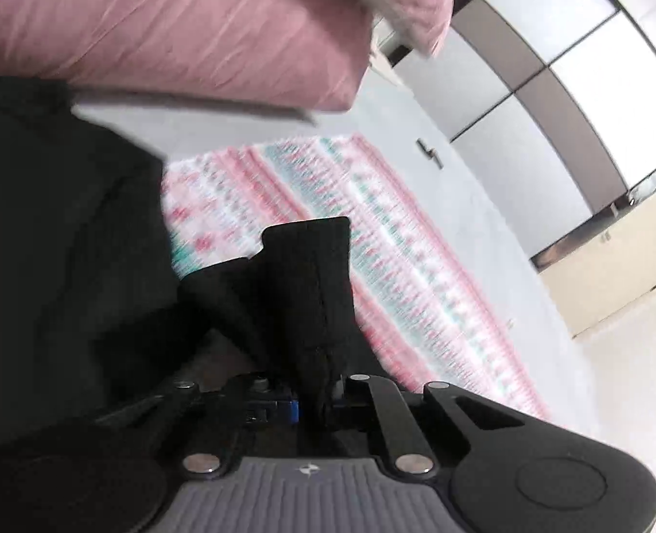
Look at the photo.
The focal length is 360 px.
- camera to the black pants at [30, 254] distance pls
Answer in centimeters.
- In camera coordinates, the black pants at [30, 254] has a depth of 14.6 centimetres.
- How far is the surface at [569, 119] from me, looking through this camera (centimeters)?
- The surface at [569, 119] has a depth from the camera of 164.7 centimetres.
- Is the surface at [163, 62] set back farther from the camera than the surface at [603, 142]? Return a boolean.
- false
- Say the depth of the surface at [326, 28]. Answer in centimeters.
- The z-distance from the camera to the surface at [326, 28] is 33.7 centimetres.
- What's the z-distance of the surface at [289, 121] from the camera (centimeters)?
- The surface at [289, 121] sits 47.0 centimetres from the camera.
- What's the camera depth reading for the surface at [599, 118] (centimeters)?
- In this image, the depth of the surface at [599, 118] is roughly 154.1 centimetres.
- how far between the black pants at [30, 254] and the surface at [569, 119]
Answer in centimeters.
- Measured in 3D, the distance from the black pants at [30, 254] to the surface at [569, 119] is 235.1 centimetres.
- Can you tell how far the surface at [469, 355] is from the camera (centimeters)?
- The estimated depth of the surface at [469, 355] from the camera is 49.3 centimetres.
